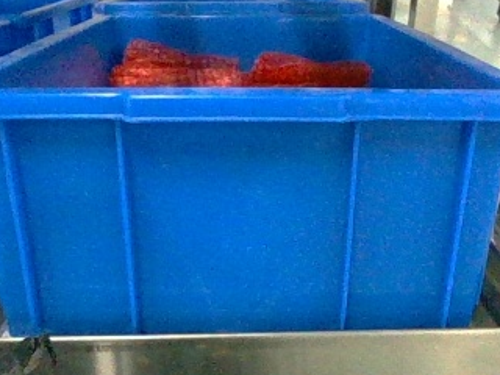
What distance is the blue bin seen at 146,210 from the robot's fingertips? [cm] About 27 centimetres
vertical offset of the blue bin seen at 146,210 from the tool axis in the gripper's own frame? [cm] Down: 11 centimetres
